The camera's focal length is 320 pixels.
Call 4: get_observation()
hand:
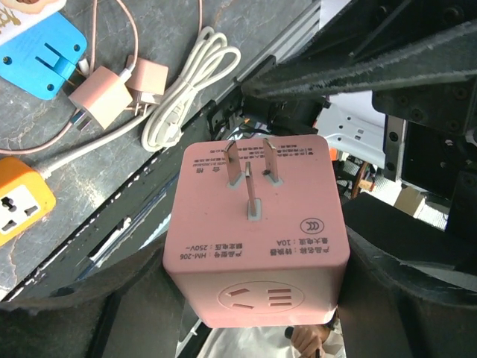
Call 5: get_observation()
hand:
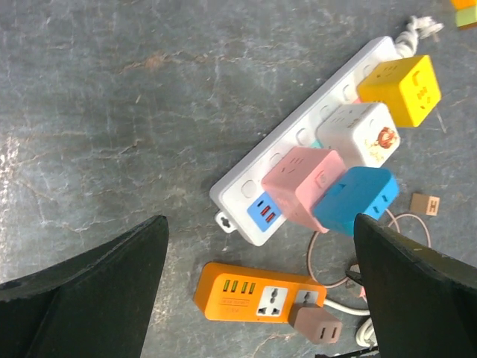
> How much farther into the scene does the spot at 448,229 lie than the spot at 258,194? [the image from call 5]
23.8 centimetres behind.
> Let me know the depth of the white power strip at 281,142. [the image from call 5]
It's 33.4 centimetres away.
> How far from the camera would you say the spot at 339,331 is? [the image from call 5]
Roughly 34.5 centimetres from the viewpoint.
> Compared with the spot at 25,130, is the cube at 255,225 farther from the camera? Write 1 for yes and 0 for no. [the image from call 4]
0
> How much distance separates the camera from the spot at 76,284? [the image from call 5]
Looks like 7.8 centimetres.
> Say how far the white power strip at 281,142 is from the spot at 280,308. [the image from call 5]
~18.5 centimetres
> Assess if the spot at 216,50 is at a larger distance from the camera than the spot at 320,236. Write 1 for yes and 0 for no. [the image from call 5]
0
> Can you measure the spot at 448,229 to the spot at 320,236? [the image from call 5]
Approximately 32.0 centimetres.
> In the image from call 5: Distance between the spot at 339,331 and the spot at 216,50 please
Roughly 32.4 centimetres in a straight line.
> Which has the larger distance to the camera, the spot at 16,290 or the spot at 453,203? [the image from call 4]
The spot at 16,290 is farther.
